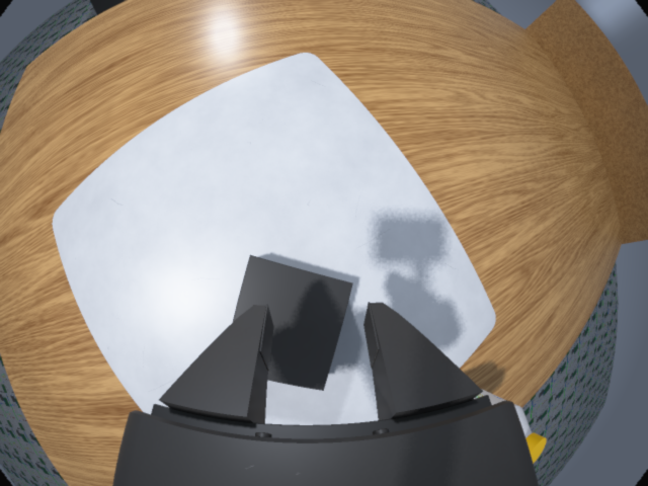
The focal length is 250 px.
Prompt: Is the box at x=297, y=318 within a radius of 3.6 cm around the gripper fingertips?
[a] No
[b] Yes
Response: [a] No

Prompt: How much lateral travel brings the tool tip in line with the spot at x=363, y=345?
[a] right 4.1 cm
[b] left 4.1 cm
Response: [a] right 4.1 cm

Prompt: How far are you from the spot at x=425, y=274? Measure from the fingertips.
[a] 16.3 cm
[b] 9.5 cm
Response: [a] 16.3 cm

Prompt: distance left right from fingers to the spot at x=388, y=88?
[a] left 9.2 cm
[b] right 9.2 cm
Response: [b] right 9.2 cm

Prompt: How far ahead, along the approach direction, is the spot at x=388, y=88 from the gripper fingers?
[a] 25.1 cm
[b] 12.3 cm
[c] 6.1 cm
[d] 51.0 cm
Response: [a] 25.1 cm

